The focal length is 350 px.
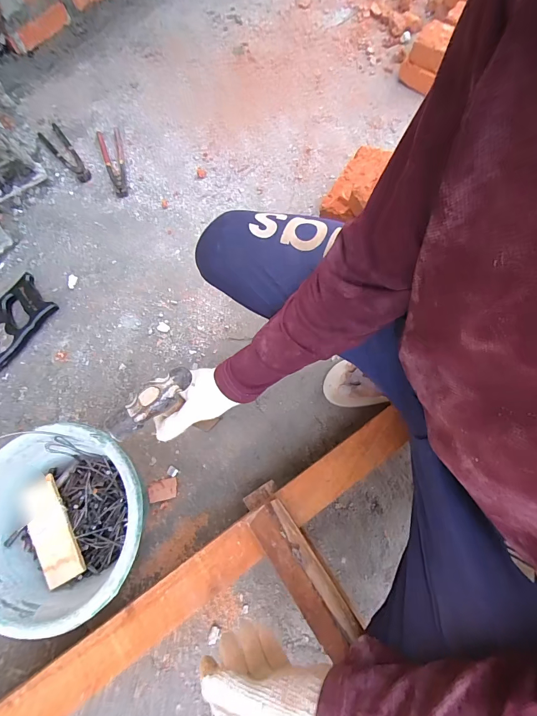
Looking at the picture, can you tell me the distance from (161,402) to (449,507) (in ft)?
1.08

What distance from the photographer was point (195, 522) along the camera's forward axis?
62.0 cm

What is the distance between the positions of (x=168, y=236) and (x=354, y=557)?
2.534 feet

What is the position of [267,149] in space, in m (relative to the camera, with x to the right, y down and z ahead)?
(-0.004, -0.536, 0.892)

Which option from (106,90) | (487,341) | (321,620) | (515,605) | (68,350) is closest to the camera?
(487,341)

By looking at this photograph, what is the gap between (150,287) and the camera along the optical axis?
0.77 metres

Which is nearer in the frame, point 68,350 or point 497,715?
point 497,715

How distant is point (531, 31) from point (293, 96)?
987 millimetres

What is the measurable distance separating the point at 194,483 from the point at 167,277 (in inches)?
17.52

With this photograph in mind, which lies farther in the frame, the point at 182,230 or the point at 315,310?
the point at 182,230

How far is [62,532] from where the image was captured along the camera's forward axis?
1.740 feet

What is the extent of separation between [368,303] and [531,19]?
227 mm

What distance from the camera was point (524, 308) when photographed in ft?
0.58

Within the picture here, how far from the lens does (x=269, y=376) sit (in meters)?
0.44

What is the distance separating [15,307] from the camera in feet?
2.53

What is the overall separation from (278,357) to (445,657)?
1.058 ft

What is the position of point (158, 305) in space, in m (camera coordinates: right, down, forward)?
(-0.242, -0.115, 0.762)

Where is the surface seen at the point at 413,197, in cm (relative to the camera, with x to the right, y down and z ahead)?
(11.0, -12.2, 26.4)

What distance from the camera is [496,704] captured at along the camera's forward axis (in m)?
0.26

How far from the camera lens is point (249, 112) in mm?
910

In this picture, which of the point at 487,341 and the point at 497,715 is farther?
the point at 497,715

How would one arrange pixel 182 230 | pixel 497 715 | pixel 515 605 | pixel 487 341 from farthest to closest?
1. pixel 182 230
2. pixel 515 605
3. pixel 497 715
4. pixel 487 341

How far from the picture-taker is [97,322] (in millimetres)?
754
